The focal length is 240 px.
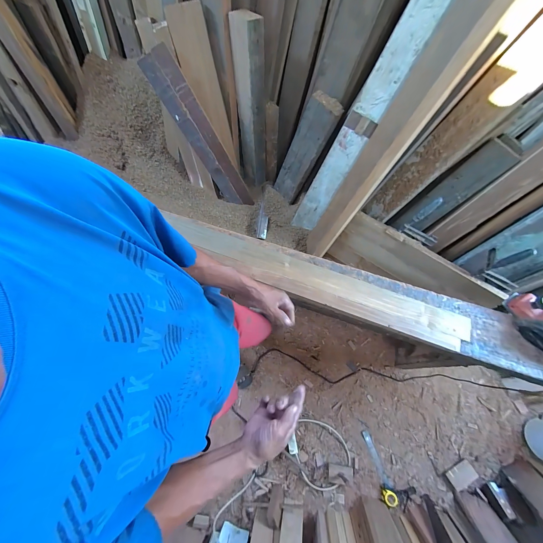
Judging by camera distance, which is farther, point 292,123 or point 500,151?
point 292,123

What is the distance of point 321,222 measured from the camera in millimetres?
1196

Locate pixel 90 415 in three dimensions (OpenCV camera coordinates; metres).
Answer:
(-0.148, 0.118, 0.193)

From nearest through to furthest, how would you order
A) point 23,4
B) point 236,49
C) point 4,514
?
point 4,514
point 236,49
point 23,4

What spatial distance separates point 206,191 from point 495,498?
6.525 ft

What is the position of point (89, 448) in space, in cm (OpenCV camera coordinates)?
(-14.4, 14.0, 18.8)

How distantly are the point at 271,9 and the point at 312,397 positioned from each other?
1764 mm

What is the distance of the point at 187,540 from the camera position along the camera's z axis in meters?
1.085

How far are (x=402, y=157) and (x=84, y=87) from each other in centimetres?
151.1

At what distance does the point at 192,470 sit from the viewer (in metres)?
0.410

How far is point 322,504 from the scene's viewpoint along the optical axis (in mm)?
1116

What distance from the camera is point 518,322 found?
2.563 ft

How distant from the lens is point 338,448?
3.912 feet

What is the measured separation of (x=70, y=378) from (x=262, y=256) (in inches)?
26.01

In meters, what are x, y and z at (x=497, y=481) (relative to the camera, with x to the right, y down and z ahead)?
(1.026, 0.954, 1.074)

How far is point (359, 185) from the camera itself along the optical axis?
3.165 feet

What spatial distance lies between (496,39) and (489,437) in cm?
156.1

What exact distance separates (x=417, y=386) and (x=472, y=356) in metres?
0.597

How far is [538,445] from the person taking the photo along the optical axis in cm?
102.6

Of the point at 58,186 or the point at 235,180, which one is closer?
the point at 58,186

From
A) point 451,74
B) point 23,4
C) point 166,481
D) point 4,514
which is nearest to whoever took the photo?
point 4,514

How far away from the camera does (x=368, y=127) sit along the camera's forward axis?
85.5 centimetres

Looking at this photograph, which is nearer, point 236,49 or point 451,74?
point 451,74
